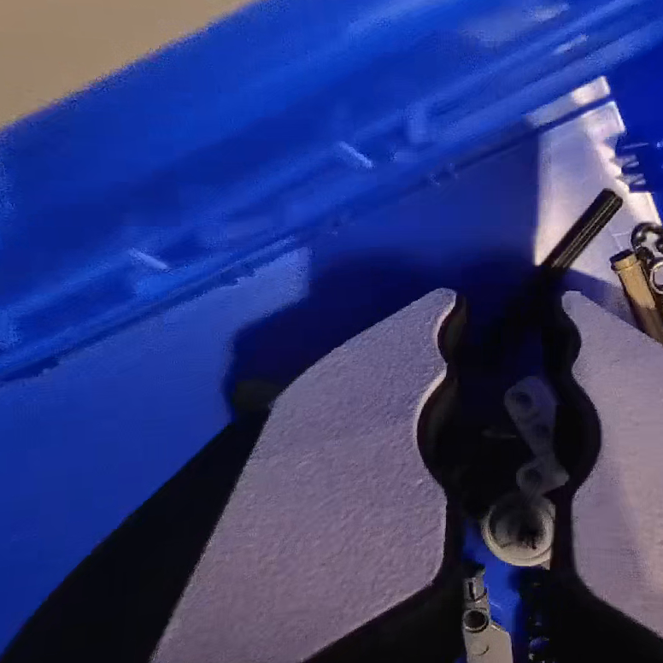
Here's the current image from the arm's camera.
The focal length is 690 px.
> What distance separates the spot at <251, 473> from the camera, in inches?
3.5
> How far is the spot at <97, 457> from me, looking through this camera, in inches?
6.7
> The spot at <608, 331> vs the spot at <513, 32>: is the first one farther from the camera? Yes or no?
Yes.
> depth of the spot at <536, 404>
I need it in inches.
5.5
> Work out how far the spot at <608, 331> is from the spot at <97, 457>. I need it in inches.
4.6
